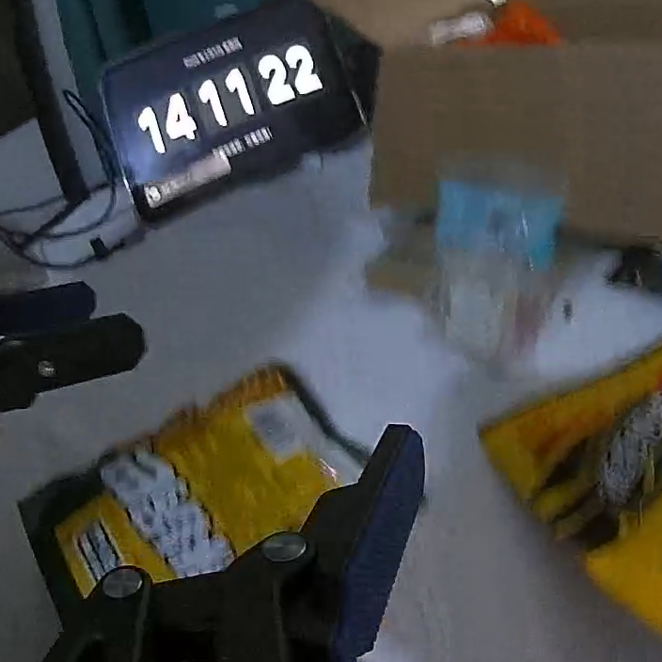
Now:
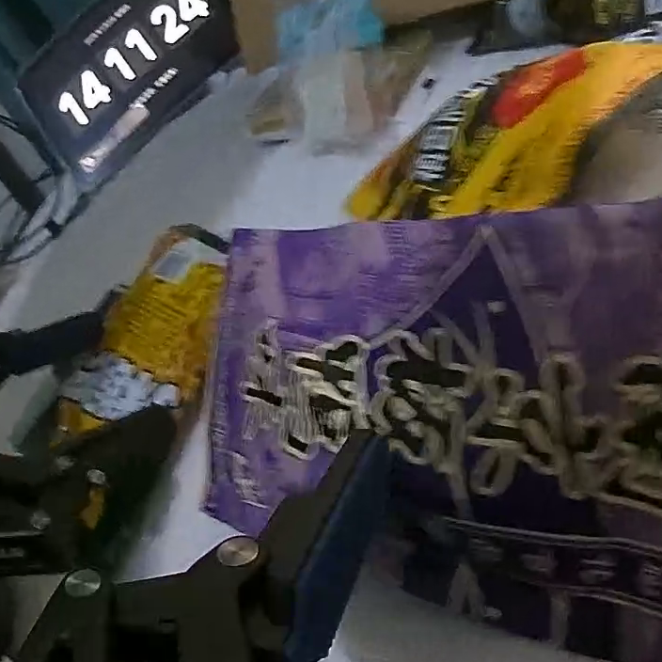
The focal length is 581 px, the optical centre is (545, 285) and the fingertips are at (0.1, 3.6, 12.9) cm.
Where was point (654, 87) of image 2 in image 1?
out of view
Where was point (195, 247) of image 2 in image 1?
[302, 421]
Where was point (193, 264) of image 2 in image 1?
[301, 448]
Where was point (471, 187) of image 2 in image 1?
[646, 537]
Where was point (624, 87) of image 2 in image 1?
out of view
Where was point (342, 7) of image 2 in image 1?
[525, 223]
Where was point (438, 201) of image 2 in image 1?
[617, 536]
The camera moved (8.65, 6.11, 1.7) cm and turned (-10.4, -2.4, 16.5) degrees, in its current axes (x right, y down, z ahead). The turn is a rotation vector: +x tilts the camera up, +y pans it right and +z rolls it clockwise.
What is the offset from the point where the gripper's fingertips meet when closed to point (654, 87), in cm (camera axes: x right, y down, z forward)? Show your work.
In image 1: out of view, so can't triangulate
Depth by eye ≈ 14.8 cm
Right of the camera ≈ 2.9 cm
Down from the camera ≈ -5.3 cm
From the fingertips = (right, down, depth) - fingertips = (2.9, -5.3, 14.8) - (0.1, 3.6, 12.9) = (2.8, -8.9, 1.9) cm
Between the fingers? no
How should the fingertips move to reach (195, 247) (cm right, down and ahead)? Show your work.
In image 1: (302, 421)
Lens distortion: too large to triangulate
Depth by eye ≈ 24.3 cm
Right of the camera ≈ -16.9 cm
Down from the camera ≈ -1.8 cm
From the fingertips = (right, down, depth) - fingertips = (-16.9, -1.8, 24.3) - (0.1, 3.6, 12.9) = (-17.0, -5.4, 11.4) cm
Between the fingers? no
